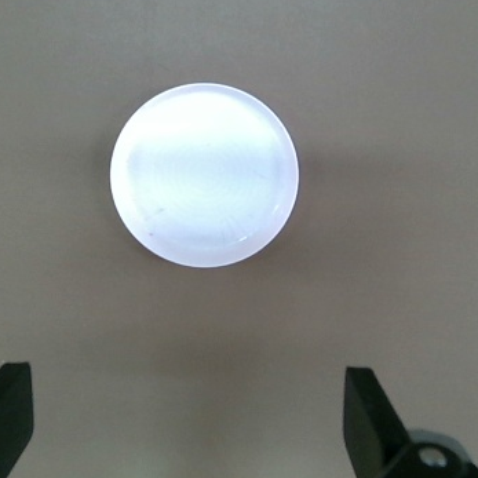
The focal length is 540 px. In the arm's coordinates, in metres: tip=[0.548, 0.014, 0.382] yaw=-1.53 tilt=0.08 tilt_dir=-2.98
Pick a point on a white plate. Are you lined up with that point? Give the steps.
White plate: at (204, 161)
Where the gripper would land: (209, 171)
Offset right in the image ≈ -0.005 m
Offset up in the image ≈ 0.010 m
Image right, in the arm's axes = (cos(yaw), sin(yaw)) = (cos(-1.53), sin(-1.53)) = (0.041, -0.999)
Image up, in the arm's axes = (-sin(yaw), cos(yaw)) = (0.999, 0.041)
Move = offset right × image right + offset up × image up = -0.005 × (0.041, -0.999) + 0.010 × (0.999, 0.041) = (0.010, 0.005) m
New position = tip + move = (0.548, 0.014) + (0.010, 0.005) = (0.558, 0.019) m
Length of the move = √(0.010² + 0.005²) = 0.011 m
Lined up (within 0.02 m)? 0.011 < 0.02, so yes
